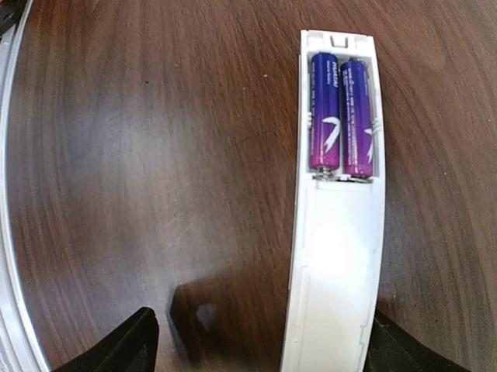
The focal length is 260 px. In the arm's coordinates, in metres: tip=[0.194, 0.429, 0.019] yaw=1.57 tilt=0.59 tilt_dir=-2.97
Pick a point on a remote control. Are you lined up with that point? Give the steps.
Remote control: pixel (338, 248)
Going straight down, the gripper lands at: (258, 320)
Gap right in the picture ≈ 0.028 m
Gap up in the picture ≈ 0.032 m
Picture right, in the arm's axes = (cos(yaw), sin(yaw)) = (cos(1.57), sin(1.57)) = (0.001, 1.000)
Picture up, in the arm's axes = (-sin(yaw), cos(yaw)) = (-1.000, 0.001)
Move = gap right · picture right + gap up · picture up = 0.028 · (0.001, 1.000) + 0.032 · (-1.000, 0.001) = (-0.032, 0.028) m
New position = tip + move = (0.194, 0.429) + (-0.032, 0.028) = (0.162, 0.457) m
Length of the move = √((-0.032)² + 0.028²) = 0.043 m
Lined up (within 0.02 m)? 0.043 ≥ 0.02, so no
